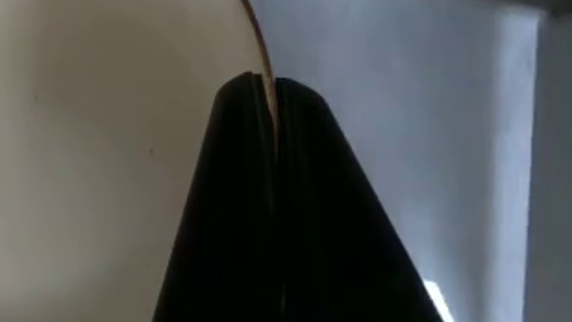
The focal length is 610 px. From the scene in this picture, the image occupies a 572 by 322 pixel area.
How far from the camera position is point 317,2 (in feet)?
2.151

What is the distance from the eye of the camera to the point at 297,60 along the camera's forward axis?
26.36 inches

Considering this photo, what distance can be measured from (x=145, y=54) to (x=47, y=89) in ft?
0.102

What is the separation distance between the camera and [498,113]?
67.4 centimetres

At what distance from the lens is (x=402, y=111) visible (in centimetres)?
67.8

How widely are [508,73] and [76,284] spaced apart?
59.4 centimetres

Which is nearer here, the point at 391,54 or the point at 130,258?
the point at 130,258

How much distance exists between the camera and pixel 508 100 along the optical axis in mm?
670

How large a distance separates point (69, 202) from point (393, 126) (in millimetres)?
550

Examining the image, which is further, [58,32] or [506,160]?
[506,160]

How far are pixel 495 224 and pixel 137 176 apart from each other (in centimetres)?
60.5

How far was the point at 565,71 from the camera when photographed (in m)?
0.505

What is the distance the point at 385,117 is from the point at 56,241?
54.9 centimetres

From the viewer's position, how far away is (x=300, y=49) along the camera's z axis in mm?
667

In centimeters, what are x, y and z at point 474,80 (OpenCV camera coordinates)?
(19.9, -8.8, 66.8)

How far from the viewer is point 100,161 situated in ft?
0.536

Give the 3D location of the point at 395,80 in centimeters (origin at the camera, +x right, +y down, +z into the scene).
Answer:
(11.6, -8.9, 67.1)

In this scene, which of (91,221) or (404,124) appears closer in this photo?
(91,221)

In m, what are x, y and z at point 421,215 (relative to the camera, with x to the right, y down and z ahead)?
(0.147, 0.059, 0.702)

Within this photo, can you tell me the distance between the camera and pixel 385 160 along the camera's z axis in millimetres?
691

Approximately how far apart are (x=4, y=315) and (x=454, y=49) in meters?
0.585
